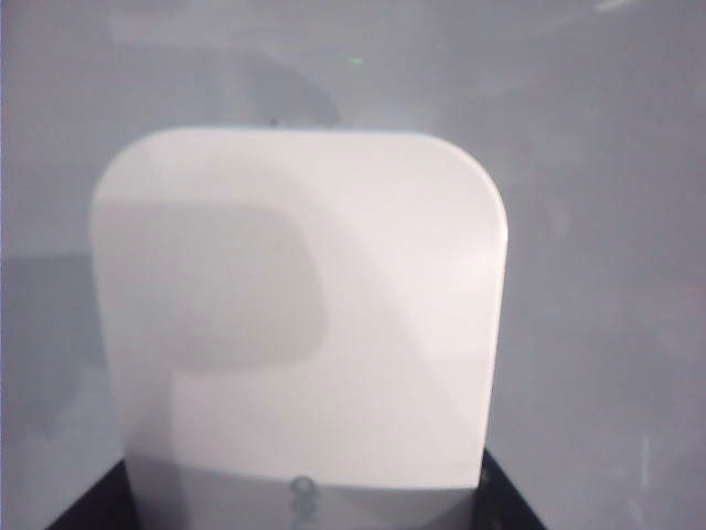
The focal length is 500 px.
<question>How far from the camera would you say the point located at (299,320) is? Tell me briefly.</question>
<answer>Close to 7.9 cm.</answer>
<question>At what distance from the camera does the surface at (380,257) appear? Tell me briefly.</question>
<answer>7.8 cm.</answer>
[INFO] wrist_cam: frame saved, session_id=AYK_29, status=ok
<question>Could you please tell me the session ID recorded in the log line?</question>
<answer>AYK_29</answer>
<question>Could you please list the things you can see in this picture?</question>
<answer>White rounded panel, dark gripper parts, grey surface</answer>
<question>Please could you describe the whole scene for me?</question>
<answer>A smooth, pale panel with rounded corners fills much of the view, with soft shadows across it and a faint marking near its lower edge. Behind it is a mostly plain grey surface with some faint shadows and marks. Dark parts show at the bottom on either side of the panel.</answer>
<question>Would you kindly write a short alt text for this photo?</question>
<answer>Pale rounded panel above a plain grey surface</answer>
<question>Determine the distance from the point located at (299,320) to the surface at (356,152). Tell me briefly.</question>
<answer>Just about 2.7 cm.</answer>
